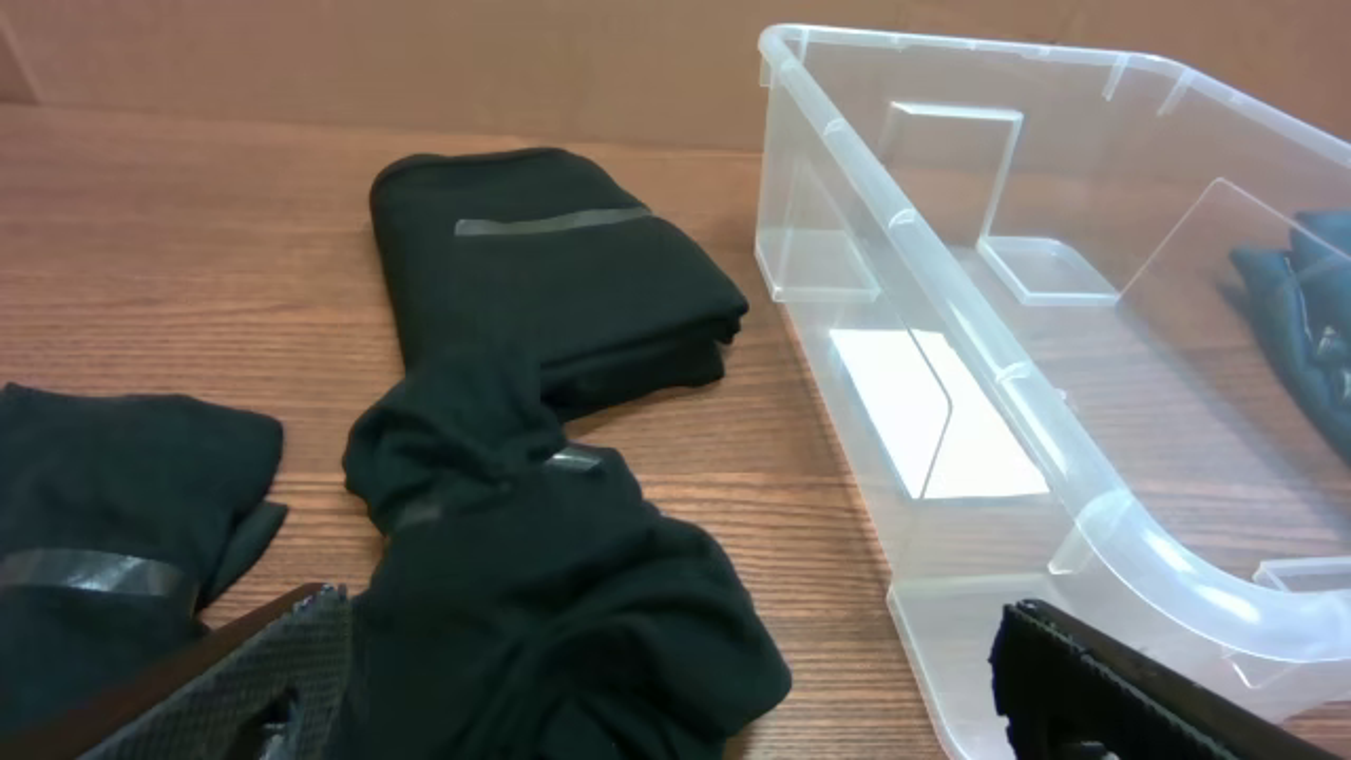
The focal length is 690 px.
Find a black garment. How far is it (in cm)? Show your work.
Location: (587, 286)
Endpoints: (392, 293), (721, 272)
Size in the image = √((721 - 392)² + (293 - 272)²) = 330 px
Real size ≈ 16.9 cm
Distance = focal length × real size / size in the image = 690 × 16.9 / 330 = 35.3 cm
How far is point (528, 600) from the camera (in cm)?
19.6
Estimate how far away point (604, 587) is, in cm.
20.2
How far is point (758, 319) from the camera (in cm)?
40.9
